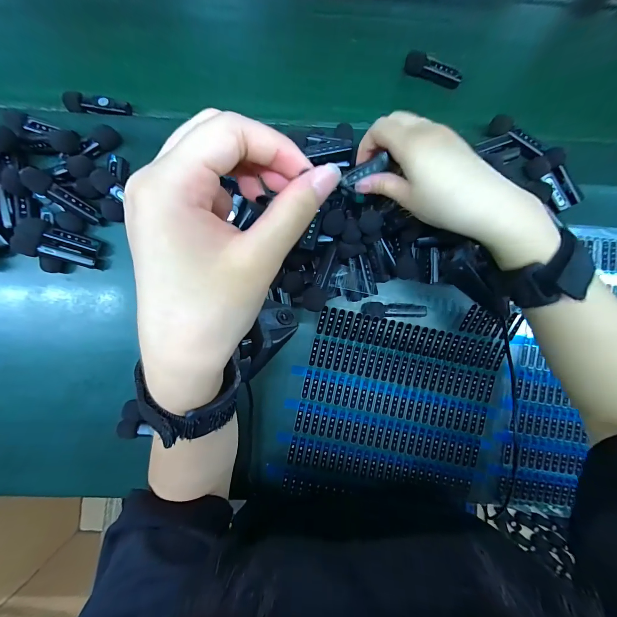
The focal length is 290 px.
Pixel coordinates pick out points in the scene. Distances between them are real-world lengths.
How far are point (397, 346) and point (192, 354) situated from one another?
24.7 cm

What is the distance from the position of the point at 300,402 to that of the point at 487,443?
21.0cm

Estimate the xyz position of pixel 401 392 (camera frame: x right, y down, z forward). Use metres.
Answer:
(0.101, 0.092, 0.322)

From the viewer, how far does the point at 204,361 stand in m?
0.115

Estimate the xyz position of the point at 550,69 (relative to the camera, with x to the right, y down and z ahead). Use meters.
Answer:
(0.511, -0.506, 0.622)

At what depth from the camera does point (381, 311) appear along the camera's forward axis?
30.2 cm

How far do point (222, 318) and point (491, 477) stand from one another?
1.206 feet

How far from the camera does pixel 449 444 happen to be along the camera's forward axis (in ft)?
1.064

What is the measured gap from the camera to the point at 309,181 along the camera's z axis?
0.383ft

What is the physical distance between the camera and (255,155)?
0.117m

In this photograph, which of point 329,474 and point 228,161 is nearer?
point 228,161

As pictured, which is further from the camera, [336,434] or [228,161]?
[336,434]

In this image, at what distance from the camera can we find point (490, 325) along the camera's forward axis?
30.4 cm

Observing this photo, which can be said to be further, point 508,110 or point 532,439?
point 508,110

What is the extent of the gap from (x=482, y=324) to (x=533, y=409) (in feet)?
0.389

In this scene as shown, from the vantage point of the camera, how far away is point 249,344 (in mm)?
176

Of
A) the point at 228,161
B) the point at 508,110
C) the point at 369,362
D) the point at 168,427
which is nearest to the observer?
the point at 228,161

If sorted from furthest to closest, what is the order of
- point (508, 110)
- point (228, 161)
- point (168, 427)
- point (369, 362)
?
point (508, 110) → point (369, 362) → point (168, 427) → point (228, 161)

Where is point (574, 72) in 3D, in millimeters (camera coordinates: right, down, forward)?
(535, -474, 591)

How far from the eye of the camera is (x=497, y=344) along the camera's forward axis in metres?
0.311

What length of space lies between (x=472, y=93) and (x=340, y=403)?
0.875m

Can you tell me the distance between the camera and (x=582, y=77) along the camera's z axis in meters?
0.584

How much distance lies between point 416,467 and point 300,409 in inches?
5.59
